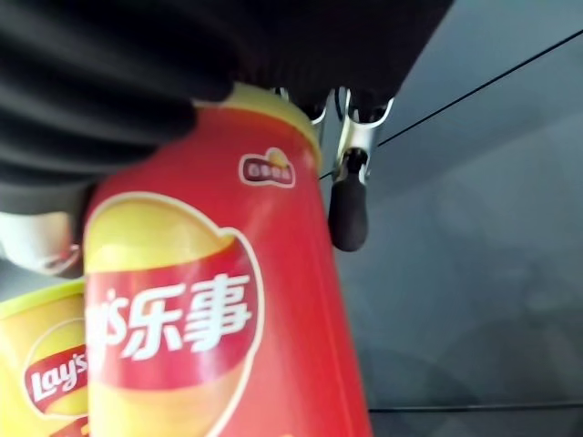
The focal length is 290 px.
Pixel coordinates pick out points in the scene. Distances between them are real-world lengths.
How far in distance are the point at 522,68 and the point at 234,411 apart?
0.22 metres

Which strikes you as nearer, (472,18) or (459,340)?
(472,18)

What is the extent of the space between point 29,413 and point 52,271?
0.344 ft

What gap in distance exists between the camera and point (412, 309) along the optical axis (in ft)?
0.74

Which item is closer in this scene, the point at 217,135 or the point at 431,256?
the point at 217,135

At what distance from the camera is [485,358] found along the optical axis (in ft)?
0.67

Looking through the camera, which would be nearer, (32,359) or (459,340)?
(32,359)

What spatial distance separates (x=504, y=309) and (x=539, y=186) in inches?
3.24

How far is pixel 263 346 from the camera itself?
0.195 ft

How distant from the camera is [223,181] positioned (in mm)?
61

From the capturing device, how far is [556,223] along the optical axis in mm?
168

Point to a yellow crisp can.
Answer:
(40, 373)

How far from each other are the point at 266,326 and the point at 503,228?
19.2 centimetres

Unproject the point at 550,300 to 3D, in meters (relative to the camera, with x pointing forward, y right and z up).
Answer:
(0.177, 0.169, -0.042)

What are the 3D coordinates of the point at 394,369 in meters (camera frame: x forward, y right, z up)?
(0.245, 0.099, -0.116)

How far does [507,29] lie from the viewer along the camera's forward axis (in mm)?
163

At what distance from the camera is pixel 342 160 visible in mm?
115

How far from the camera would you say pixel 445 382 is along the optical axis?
0.22 meters

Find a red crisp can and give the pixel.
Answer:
(219, 300)
